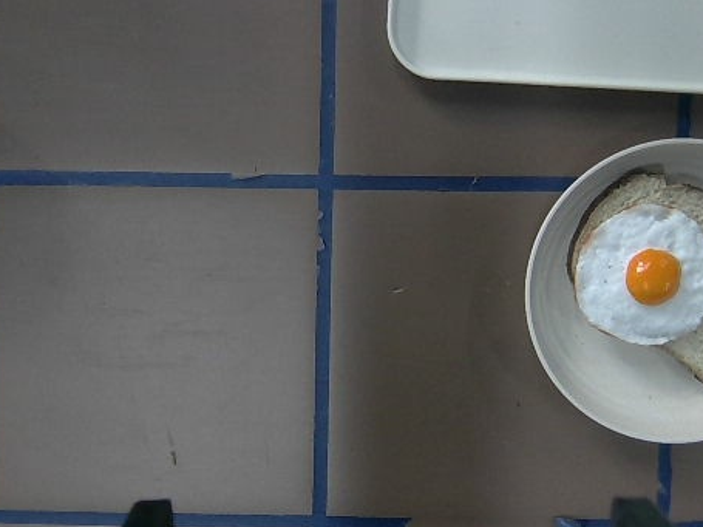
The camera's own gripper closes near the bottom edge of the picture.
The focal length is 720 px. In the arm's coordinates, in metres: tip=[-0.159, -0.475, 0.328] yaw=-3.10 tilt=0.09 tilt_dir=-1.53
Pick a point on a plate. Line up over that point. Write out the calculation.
Plate: at (637, 390)
Spot straight below the gripper: (352, 330)
Error right in the picture ≈ 0.193 m
Error up in the picture ≈ -0.044 m
Picture right, in the arm's axes = (cos(yaw), sin(yaw)) = (cos(-3.10), sin(-3.10)) = (-0.999, -0.042)
Picture up, in the arm's axes = (-sin(yaw), cos(yaw)) = (0.042, -0.999)
Move = error right · picture right + error up · picture up = 0.193 · (-0.999, -0.042) + (-0.044) · (0.042, -0.999) = (-0.195, 0.036) m
Target = tip + move = (-0.159, -0.475) + (-0.195, 0.036) = (-0.354, -0.439) m
Distance to move = √((-0.195)² + 0.036²) = 0.198 m
Already lined up (within 0.02 m)? 0.198 ≥ 0.02, so no
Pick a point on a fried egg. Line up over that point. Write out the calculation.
Fried egg: at (646, 266)
Spot straight below the gripper: (352, 330)
Error right in the picture ≈ 0.186 m
Error up in the picture ≈ 0.041 m
Picture right, in the arm's axes = (cos(yaw), sin(yaw)) = (cos(-3.10), sin(-3.10)) = (-0.999, -0.042)
Picture up, in the arm's axes = (-sin(yaw), cos(yaw)) = (0.042, -0.999)
Move = error right · picture right + error up · picture up = 0.186 · (-0.999, -0.042) + 0.041 · (0.042, -0.999) = (-0.184, -0.049) m
Target = tip + move = (-0.159, -0.475) + (-0.184, -0.049) = (-0.343, -0.524) m
Distance to move = √((-0.184)² + (-0.049)²) = 0.190 m
Already lined up (within 0.02 m)? 0.190 ≥ 0.02, so no
